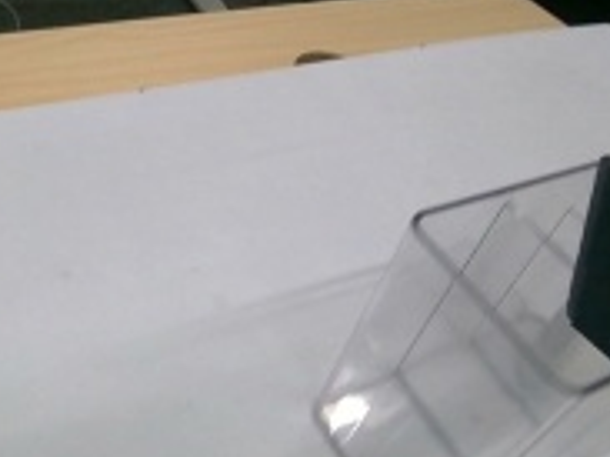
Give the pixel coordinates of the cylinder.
Not in view
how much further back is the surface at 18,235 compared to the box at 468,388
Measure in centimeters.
8.7 cm
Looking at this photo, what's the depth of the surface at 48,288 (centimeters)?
28.2 cm
